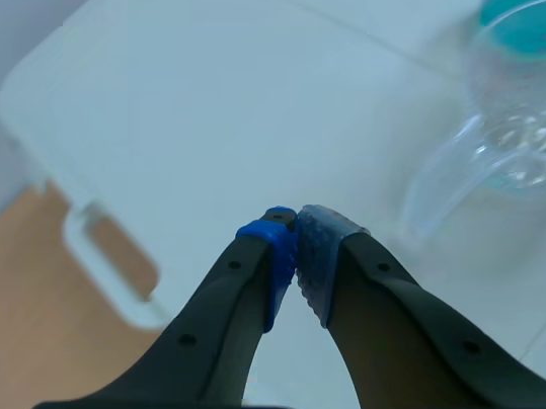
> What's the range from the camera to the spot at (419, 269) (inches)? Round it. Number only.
10
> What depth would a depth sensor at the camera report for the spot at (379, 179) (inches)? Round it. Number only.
11
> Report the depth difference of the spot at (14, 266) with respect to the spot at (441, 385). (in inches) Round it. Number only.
21
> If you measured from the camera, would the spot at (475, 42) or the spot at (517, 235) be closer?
spot at (517, 235)
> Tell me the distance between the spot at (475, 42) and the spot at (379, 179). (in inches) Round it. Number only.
5
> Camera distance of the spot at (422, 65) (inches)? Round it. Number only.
13
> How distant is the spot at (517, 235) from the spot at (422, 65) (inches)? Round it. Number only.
6
